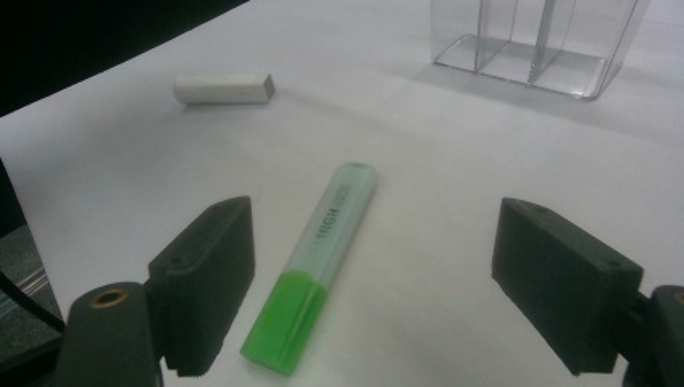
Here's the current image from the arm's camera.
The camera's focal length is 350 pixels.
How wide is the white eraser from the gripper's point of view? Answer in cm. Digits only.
2.5
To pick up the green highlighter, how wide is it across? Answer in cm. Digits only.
2.4
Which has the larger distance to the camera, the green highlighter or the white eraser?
white eraser
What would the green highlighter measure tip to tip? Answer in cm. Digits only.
11.6
